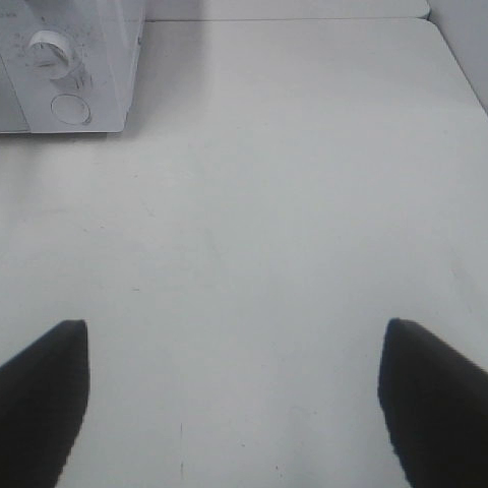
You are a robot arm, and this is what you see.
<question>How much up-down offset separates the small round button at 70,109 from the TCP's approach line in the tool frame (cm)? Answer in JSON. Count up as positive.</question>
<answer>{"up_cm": 0.1}</answer>
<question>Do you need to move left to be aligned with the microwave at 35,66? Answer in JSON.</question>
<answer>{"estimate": true}</answer>
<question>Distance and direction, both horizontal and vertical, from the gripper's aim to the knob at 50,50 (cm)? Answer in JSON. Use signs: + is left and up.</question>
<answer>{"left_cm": 14.6, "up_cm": 5.6}</answer>
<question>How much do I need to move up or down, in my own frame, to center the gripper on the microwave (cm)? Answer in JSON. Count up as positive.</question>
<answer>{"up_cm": 4.3}</answer>
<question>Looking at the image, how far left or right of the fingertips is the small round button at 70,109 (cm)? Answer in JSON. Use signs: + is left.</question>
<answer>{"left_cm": 15.1}</answer>
